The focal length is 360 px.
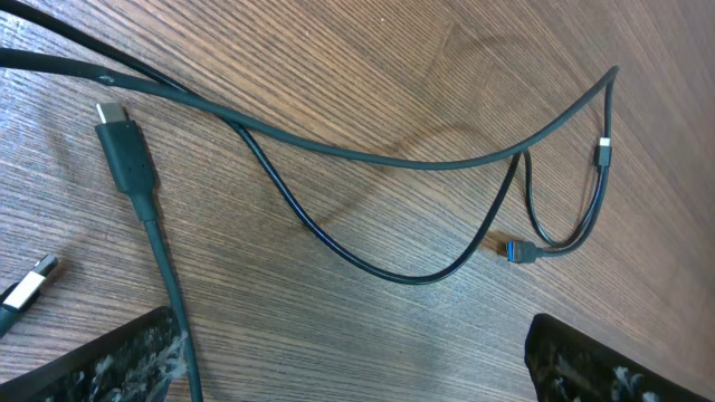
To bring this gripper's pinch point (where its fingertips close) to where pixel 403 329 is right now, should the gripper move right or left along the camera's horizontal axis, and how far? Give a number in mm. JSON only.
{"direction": "right", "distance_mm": 26}

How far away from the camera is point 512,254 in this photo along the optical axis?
230 mm

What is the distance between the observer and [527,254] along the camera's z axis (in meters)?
0.237

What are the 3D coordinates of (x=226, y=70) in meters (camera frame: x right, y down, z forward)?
(-0.052, -0.052, 0.142)

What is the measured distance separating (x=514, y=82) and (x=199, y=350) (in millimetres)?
226

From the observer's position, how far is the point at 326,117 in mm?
165

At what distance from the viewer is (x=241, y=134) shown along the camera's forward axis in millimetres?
146

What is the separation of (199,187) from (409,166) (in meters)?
0.101

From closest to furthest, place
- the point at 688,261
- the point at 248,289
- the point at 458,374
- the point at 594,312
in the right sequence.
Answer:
1. the point at 248,289
2. the point at 458,374
3. the point at 594,312
4. the point at 688,261

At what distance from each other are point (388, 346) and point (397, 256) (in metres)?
0.049

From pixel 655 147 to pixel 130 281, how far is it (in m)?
0.413

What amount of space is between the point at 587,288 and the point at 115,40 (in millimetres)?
341

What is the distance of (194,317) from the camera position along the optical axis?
0.144m

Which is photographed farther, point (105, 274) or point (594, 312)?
point (594, 312)

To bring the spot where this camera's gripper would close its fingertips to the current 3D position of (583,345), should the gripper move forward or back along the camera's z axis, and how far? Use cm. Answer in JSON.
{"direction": "back", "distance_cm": 2.1}

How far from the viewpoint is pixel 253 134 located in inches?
5.87

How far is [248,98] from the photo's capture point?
14.7cm

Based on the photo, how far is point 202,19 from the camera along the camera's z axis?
13.6 cm

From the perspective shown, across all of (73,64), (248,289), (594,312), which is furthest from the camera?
(594,312)

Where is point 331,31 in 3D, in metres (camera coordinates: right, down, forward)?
(-0.012, -0.076, 0.162)

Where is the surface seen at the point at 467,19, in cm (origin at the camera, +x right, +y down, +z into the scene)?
(6.1, -10.2, 20.2)

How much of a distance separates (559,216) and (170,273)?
25.1 cm

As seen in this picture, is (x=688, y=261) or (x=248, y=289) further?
(x=688, y=261)

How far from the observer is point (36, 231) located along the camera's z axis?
0.384 ft

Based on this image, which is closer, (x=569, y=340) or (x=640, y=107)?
(x=569, y=340)

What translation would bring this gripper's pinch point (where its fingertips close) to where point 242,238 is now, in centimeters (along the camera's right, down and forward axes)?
(-4.7, -1.9, 5.5)

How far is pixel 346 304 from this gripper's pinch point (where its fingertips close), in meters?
0.085
